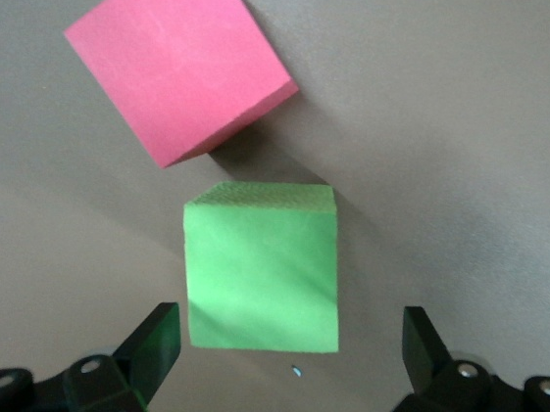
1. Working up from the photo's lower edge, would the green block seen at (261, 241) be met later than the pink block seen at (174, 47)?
No.
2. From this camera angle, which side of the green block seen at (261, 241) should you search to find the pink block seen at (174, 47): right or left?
Left.
